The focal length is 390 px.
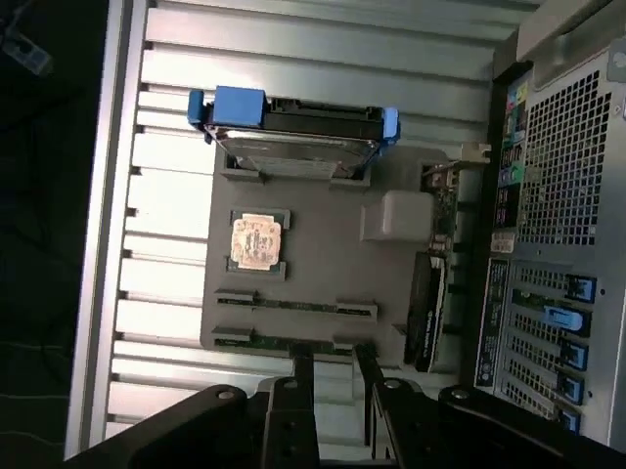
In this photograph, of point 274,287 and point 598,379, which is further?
point 274,287

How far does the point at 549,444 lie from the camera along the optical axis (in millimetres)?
79

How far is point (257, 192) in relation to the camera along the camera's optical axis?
0.36 m

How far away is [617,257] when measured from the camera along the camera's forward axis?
8.20 inches

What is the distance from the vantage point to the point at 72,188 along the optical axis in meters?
1.13

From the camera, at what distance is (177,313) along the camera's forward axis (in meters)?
0.36

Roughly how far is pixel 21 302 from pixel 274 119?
1.30 meters

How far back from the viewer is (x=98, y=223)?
36.1cm

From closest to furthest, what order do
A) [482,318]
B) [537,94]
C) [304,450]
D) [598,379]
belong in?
[304,450], [598,379], [537,94], [482,318]

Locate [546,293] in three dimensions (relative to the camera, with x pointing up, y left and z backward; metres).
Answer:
(-0.038, -0.165, -0.268)

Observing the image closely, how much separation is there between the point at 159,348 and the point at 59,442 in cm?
118.1

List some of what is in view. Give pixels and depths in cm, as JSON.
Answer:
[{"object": "hard drive", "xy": [293, 142], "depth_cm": 21.7}, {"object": "grey moulded tray", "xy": [323, 264], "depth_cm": 35.8}, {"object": "square processor", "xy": [256, 241], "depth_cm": 34.4}, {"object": "expansion card", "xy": [427, 313], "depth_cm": 29.1}, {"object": "ram", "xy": [279, 342], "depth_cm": 35.8}]

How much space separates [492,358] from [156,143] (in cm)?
37.2

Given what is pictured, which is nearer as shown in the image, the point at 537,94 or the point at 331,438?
the point at 537,94

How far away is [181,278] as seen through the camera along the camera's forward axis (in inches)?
14.32

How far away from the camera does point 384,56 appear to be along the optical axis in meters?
0.36

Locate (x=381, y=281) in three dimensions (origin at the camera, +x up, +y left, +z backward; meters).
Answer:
(-0.040, -0.065, -0.358)

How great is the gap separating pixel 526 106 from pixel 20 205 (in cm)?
133.4
